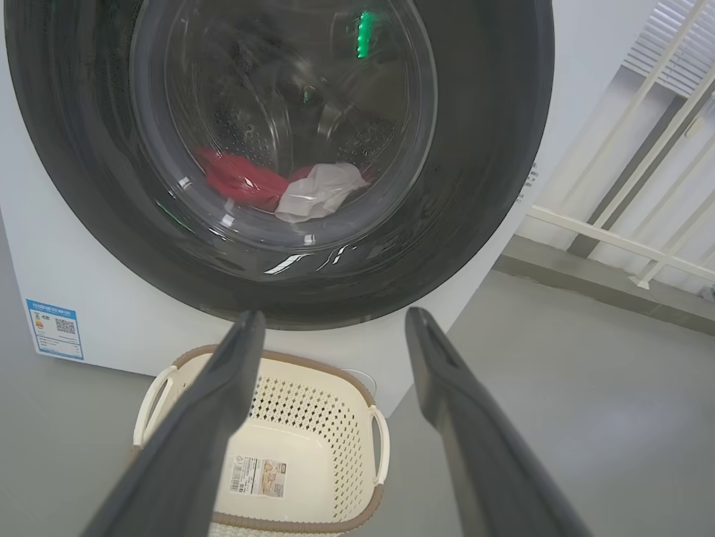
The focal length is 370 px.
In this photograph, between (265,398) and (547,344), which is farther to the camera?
(547,344)

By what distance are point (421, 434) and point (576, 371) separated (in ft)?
1.99

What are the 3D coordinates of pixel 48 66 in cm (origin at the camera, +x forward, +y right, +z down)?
(29.1, -26.5, -17.5)

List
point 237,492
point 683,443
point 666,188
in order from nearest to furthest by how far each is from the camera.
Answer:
point 237,492 → point 683,443 → point 666,188

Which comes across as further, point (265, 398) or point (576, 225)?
point (576, 225)

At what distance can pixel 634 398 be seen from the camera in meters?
1.02

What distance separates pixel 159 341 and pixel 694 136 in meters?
1.66

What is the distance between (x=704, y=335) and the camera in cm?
150.0

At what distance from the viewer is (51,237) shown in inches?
16.18

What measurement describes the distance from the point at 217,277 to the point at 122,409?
31.1 centimetres

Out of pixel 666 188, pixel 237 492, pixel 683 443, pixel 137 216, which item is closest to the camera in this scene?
pixel 137 216

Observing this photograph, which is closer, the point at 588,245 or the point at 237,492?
the point at 237,492

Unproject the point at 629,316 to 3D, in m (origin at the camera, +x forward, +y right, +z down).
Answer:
(1.451, 1.069, 0.189)

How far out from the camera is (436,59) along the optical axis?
12.73 inches

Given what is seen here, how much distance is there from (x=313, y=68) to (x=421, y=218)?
0.21 meters

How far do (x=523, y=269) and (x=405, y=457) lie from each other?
101.7 cm

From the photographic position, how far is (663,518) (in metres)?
0.71

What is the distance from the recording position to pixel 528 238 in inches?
62.36

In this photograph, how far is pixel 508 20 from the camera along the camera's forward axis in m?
0.29

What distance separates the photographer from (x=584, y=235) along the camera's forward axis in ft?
4.89

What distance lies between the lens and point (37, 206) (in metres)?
0.39

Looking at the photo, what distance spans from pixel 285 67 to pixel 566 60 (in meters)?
0.29

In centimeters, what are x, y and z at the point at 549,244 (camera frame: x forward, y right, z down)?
(158.9, 81.5, -10.2)
